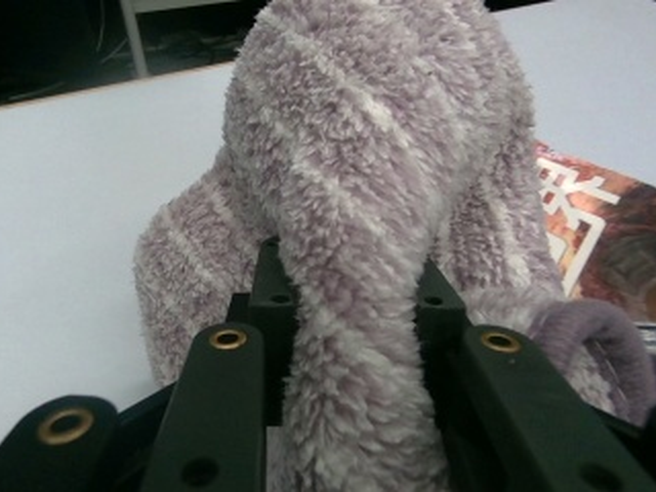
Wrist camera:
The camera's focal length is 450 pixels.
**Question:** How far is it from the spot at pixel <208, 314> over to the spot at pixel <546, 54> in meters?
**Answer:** 0.372

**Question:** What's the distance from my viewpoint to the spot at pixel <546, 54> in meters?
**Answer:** 0.371

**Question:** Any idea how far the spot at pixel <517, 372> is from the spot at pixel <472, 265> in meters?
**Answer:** 0.035

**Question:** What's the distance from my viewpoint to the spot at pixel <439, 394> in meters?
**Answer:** 0.081

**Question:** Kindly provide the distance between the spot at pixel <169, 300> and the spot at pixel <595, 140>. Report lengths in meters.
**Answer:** 0.271

